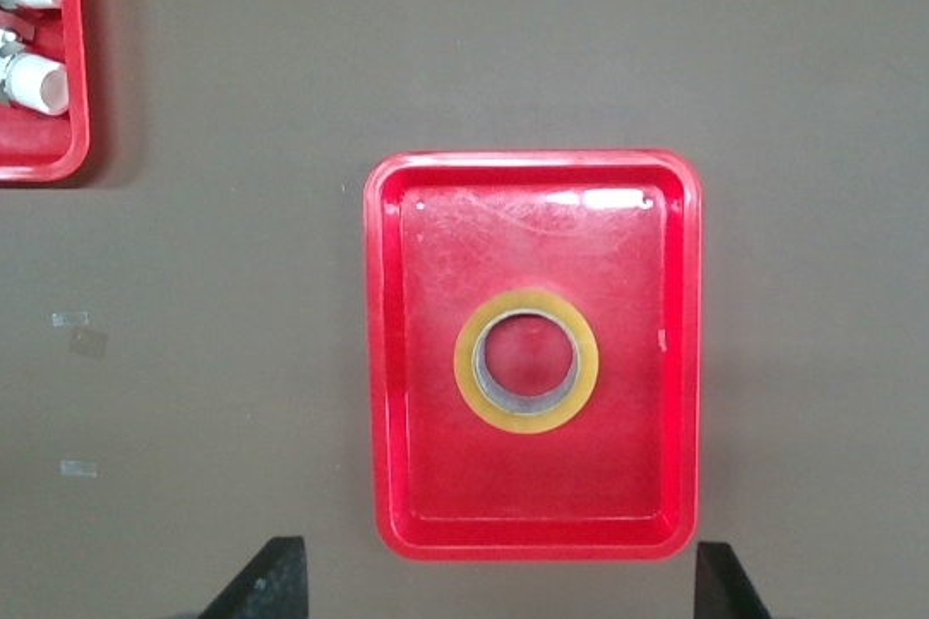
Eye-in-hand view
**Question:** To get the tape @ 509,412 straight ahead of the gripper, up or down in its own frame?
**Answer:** down

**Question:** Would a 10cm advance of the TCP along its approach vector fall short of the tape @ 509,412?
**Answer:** yes

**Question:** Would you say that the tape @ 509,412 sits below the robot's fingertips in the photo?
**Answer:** no

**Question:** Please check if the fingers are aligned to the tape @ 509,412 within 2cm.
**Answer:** no

